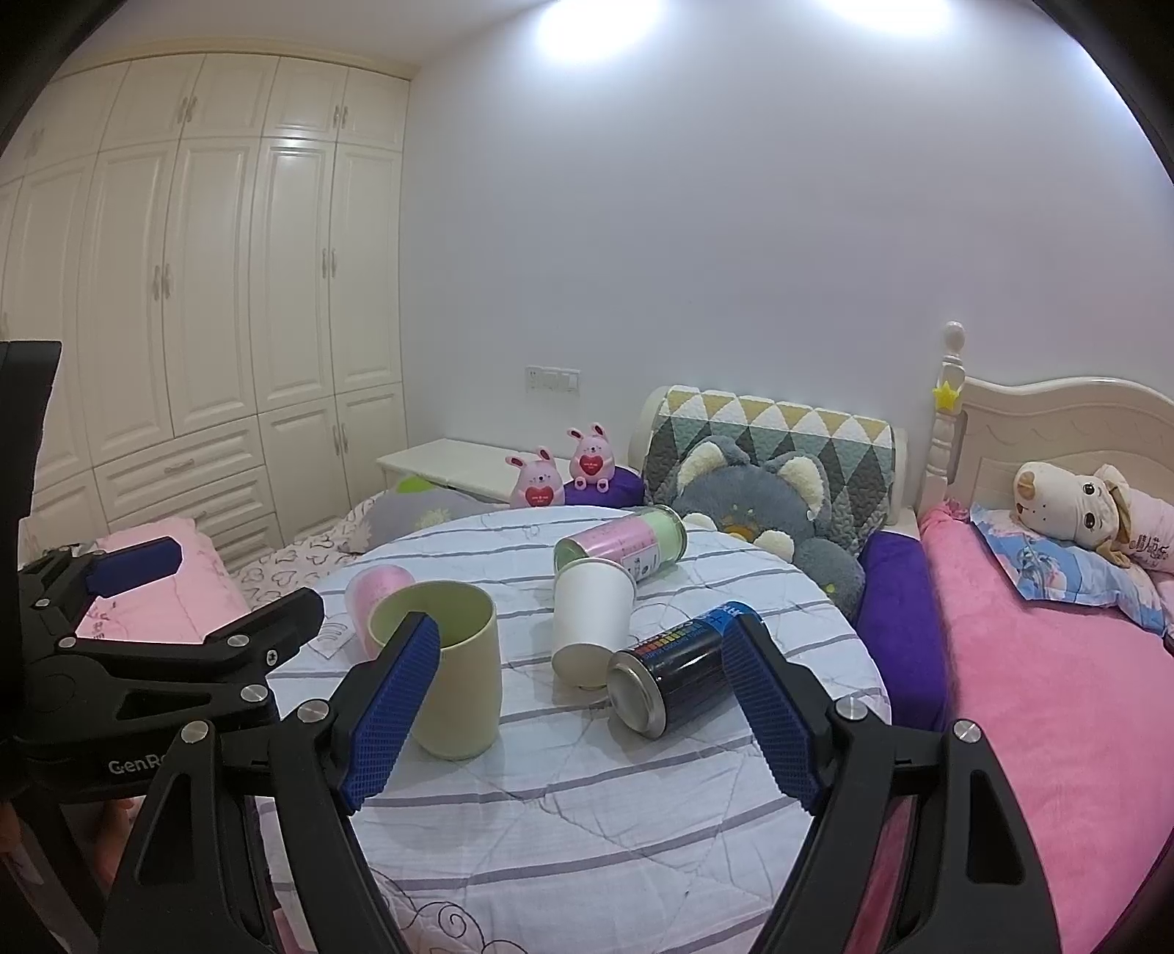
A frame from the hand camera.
**Question:** Do you know how wide the white paper cup at (593, 591) is? Give it in mm.
**Answer:** 58

**Question:** Report the depth value at the white paper cup at (593, 591). Give it in mm.
**Answer:** 343

